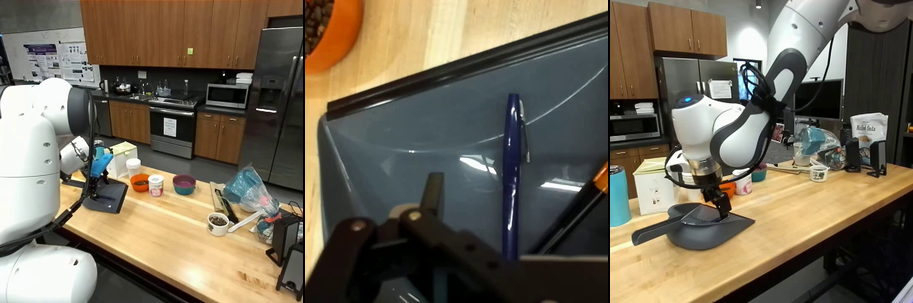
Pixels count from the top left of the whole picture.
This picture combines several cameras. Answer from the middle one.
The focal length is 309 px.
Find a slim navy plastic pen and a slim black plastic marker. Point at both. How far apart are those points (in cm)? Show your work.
Slim navy plastic pen: pixel (511, 155), depth ≈ 21.2 cm
Slim black plastic marker: pixel (587, 203), depth ≈ 20.7 cm
Gap across the image ≈ 5.9 cm
Depth gap = 21.2 - 20.7 = 0.5 cm
Total distance = √(gap across the image² + depth gap²) = √(5.9² + 0.5²) = 5.9 cm
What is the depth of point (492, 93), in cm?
21.9
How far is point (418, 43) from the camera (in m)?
0.235
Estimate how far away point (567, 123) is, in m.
0.210
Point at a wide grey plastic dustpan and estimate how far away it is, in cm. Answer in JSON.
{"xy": [439, 126], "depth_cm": 23.0}
